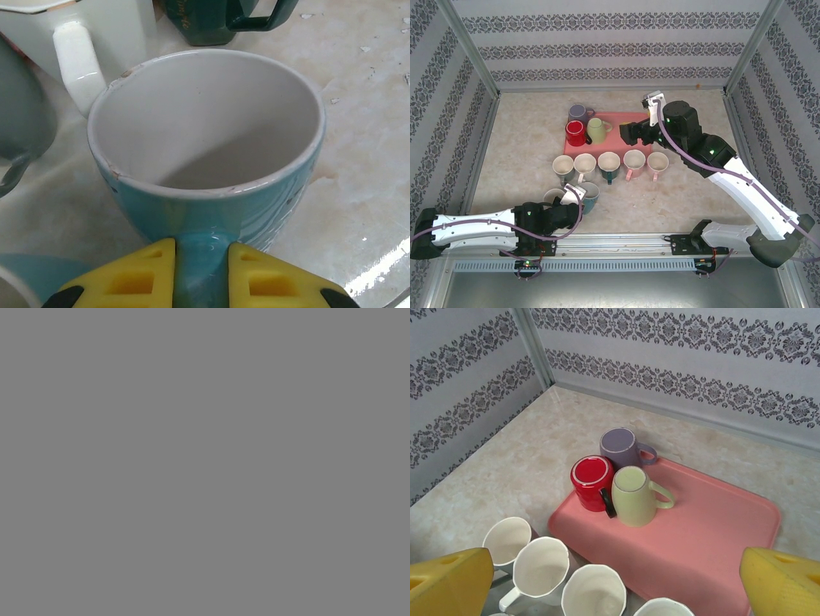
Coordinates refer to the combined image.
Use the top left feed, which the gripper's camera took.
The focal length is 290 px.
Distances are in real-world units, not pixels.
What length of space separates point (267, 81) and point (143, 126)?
2.27 inches

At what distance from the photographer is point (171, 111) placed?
0.138 meters

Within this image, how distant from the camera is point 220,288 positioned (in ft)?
0.240

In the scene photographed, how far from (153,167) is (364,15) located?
22.2 centimetres

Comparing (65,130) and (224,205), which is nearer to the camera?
(224,205)

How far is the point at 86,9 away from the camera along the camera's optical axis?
0.116m

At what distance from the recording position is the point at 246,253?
0.268ft

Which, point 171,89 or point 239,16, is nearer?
point 171,89

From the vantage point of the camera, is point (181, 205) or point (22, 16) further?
point (22, 16)

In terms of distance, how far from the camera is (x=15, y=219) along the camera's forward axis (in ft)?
0.634

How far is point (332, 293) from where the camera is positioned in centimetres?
6.2

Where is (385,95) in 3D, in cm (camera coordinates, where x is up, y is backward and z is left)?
(4.4, -21.6, -13.5)

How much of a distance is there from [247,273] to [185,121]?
0.088 m

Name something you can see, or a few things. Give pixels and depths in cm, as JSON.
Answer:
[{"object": "dark green mug", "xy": [219, 3], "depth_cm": 17.6}, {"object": "pale turquoise mug", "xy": [204, 120], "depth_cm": 14.5}, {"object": "thick handle", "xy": [80, 58], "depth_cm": 11.2}]

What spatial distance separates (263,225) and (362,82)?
180 millimetres

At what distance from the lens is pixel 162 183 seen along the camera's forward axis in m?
0.151

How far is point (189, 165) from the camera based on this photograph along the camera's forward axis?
15.7cm

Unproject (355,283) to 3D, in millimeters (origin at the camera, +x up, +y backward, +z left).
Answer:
(-79, -177, -92)
